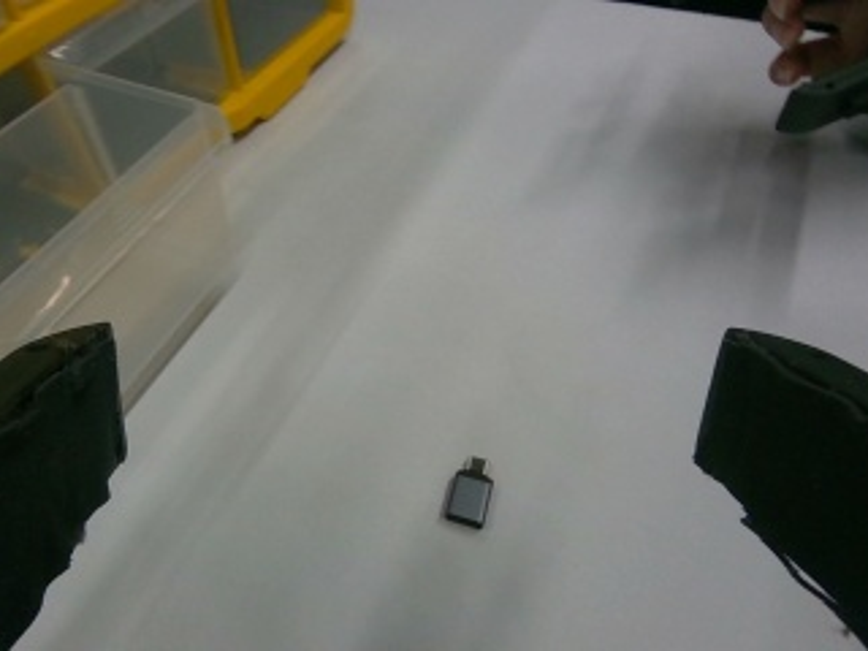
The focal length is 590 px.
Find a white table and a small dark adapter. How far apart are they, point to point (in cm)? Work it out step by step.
White table: pixel (619, 245), depth ≈ 30.6 cm
Small dark adapter: pixel (467, 497), depth ≈ 22.0 cm
Offset across the image ≈ 14.3 cm
Depth offset = 30.6 − 22.0 = 8.6 cm
Distance = √(offset across the image² + depth offset²) = √(14.3² + 8.6²) = 16.7 cm
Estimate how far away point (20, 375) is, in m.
0.071
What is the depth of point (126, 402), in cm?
26.0
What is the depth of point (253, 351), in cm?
27.4
